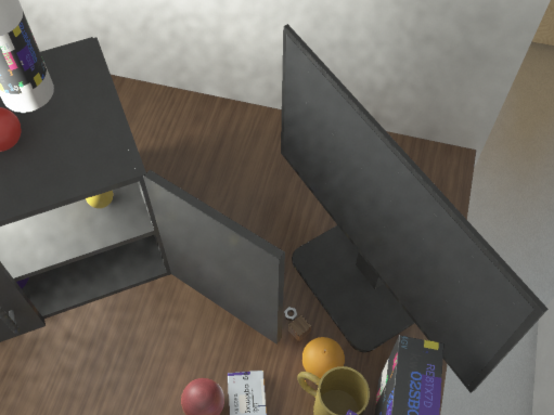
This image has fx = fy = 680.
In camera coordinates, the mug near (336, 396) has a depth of 1093 millimeters.
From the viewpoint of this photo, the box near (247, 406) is 1064 millimeters away.
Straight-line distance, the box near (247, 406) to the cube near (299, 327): 152 millimeters.
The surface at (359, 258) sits 1171 millimeters from the camera.
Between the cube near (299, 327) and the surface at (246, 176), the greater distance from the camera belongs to the surface at (246, 176).
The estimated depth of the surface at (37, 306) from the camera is 1155 millimeters.
